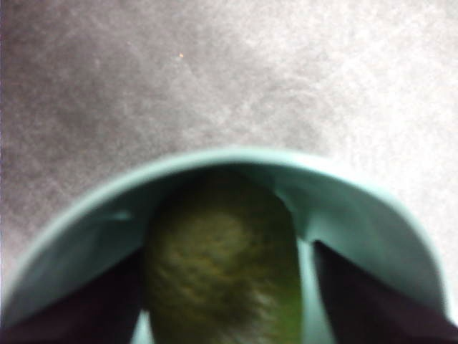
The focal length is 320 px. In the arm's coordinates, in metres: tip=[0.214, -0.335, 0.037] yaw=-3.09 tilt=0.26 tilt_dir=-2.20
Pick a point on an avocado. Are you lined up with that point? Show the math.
Avocado: at (222, 266)
Going straight down, the gripper lands at: (237, 250)
Gap right in the image ≈ -0.010 m
Gap up in the image ≈ 0.012 m (as if seen from straight overhead; perspective puts the point's pixel below the landing spot)
Image right, in the arm's axes = (cos(yaw), sin(yaw)) = (cos(-3.09), sin(-3.09)) = (-0.999, -0.052)
Image up, in the arm's axes = (-sin(yaw), cos(yaw)) = (0.052, -0.999)
Move = gap right · image right + gap up · image up = -0.010 · (-0.999, -0.052) + 0.012 · (0.052, -0.999) = (0.011, -0.011) m
Goal = tip + move = (0.214, -0.335) + (0.011, -0.011) = (0.225, -0.346) m
Length of the move = √(0.011² + (-0.011)²) = 0.016 m
Lined up (within 0.02 m)? 0.016 < 0.02, so yes
